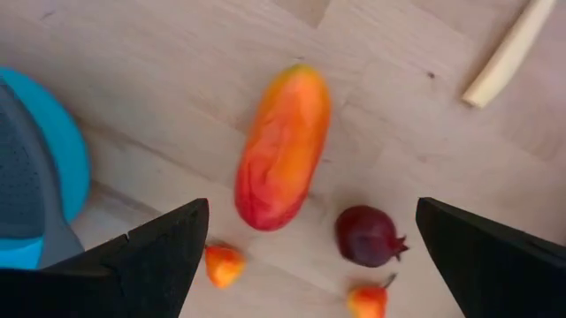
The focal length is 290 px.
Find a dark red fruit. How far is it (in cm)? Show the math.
Pixel: (368, 236)
Edges: (359, 205), (379, 266)
Size in pixels = √((379 − 359)² + (266 − 205)²) = 64 px
Physical size ≈ 4.6 cm
Distance = focal length × physical size ÷ size in pixels = 290 × 4.6 ÷ 64 = 20.8 cm
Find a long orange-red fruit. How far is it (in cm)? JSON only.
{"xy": [283, 145], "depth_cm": 17.5}
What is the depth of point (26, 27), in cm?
20.8
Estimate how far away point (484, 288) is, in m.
0.08
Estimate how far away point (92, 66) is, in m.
0.21
